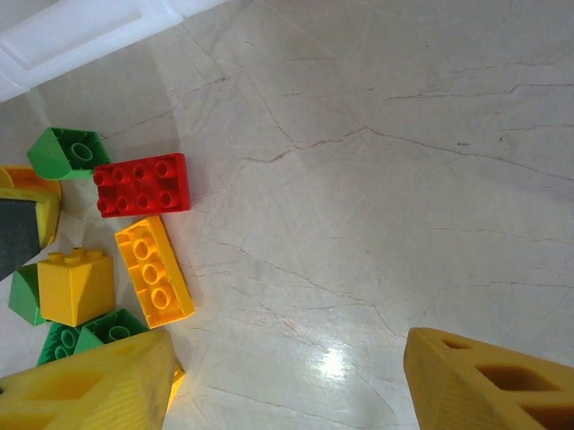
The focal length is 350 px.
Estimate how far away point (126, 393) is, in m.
0.07
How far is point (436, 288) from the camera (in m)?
0.16
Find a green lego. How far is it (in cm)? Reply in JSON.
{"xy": [65, 154], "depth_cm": 20.5}
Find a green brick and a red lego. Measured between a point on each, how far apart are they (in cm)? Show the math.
Green brick: at (118, 324), depth ≈ 23.5 cm
Red lego: at (150, 185), depth ≈ 19.7 cm
Gap across the image ≈ 9.7 cm
Depth gap = 23.5 - 19.7 = 3.8 cm
Distance = √(gap across the image² + depth gap²) = √(9.7² + 3.8²) = 10.4 cm
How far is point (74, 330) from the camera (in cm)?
23.7
